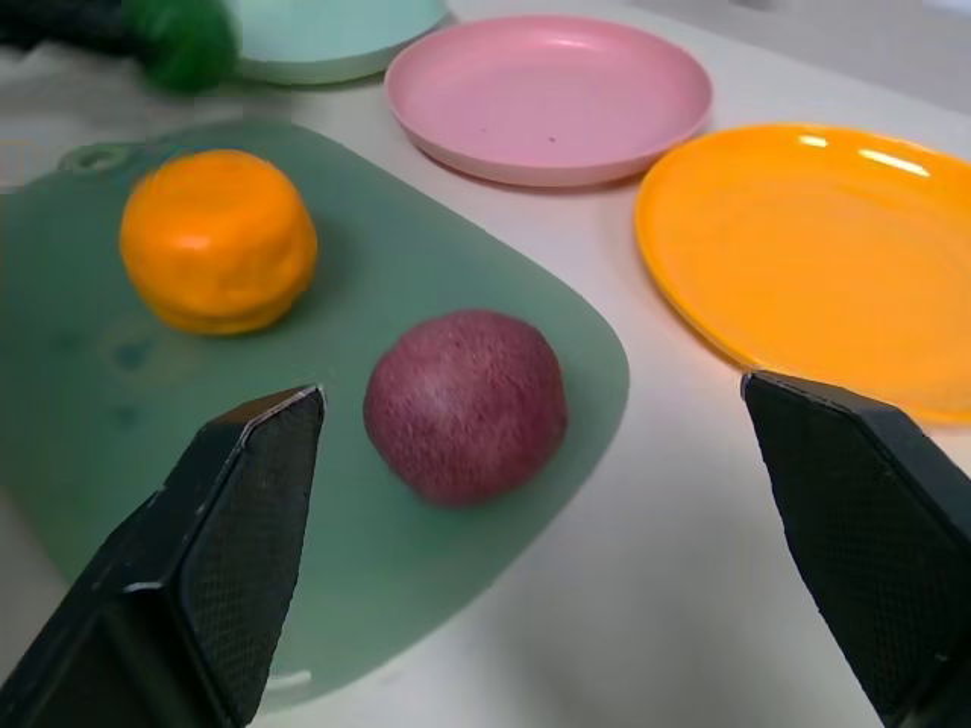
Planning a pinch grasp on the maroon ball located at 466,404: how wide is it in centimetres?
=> Roughly 6.2 centimetres.
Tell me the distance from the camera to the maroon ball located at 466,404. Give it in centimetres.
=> Roughly 16.8 centimetres.
